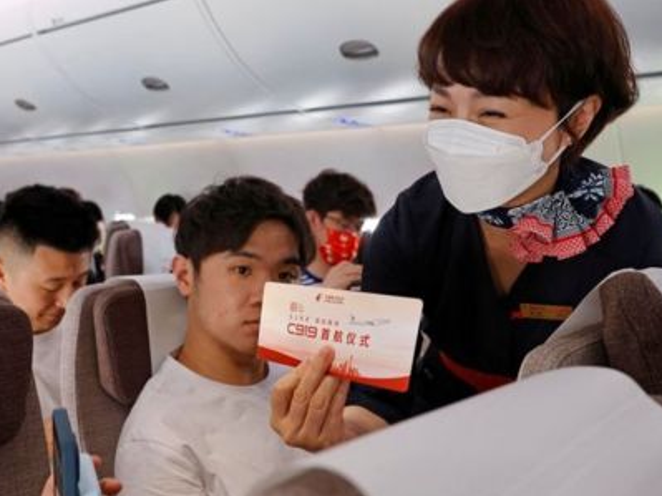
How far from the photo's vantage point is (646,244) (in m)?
1.43

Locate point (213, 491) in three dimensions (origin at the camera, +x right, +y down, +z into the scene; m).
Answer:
(-0.30, 0.62, 1.74)

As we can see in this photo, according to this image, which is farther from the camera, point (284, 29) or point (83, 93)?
point (83, 93)

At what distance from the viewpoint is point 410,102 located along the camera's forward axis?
17.2 ft

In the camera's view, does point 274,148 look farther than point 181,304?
Yes

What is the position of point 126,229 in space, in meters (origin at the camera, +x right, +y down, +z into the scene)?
(-1.98, -0.18, 6.62)

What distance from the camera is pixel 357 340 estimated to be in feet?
3.89

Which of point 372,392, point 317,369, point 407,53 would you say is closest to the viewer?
point 317,369

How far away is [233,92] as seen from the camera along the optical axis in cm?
564

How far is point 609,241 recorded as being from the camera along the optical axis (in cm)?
143

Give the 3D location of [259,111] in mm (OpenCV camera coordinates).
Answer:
(-632, -1197, 6072)

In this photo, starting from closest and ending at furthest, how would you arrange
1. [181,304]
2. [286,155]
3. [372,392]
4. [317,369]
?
[317,369]
[372,392]
[181,304]
[286,155]

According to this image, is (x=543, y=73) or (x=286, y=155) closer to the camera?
(x=543, y=73)

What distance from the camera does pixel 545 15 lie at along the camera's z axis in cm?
130

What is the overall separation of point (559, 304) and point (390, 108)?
4175 mm

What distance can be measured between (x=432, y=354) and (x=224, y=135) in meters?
6.08

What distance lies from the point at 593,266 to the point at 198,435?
3.40 ft

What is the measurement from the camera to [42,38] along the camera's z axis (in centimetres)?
575

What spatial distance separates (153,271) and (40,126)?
9.29ft

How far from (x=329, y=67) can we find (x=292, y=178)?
3.38 meters

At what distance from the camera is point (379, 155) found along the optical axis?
7.26 metres

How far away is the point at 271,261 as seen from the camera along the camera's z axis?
78.1 inches

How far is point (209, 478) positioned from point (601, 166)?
46.7 inches
